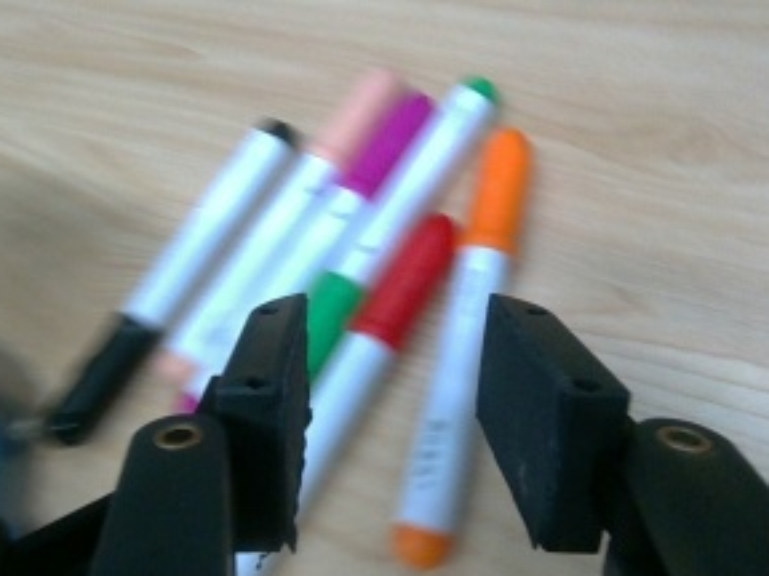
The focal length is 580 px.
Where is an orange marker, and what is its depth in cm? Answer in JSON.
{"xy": [428, 516], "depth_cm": 14.4}
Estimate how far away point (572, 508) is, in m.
0.076
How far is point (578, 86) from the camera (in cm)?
20.2
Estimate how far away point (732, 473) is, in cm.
6.4
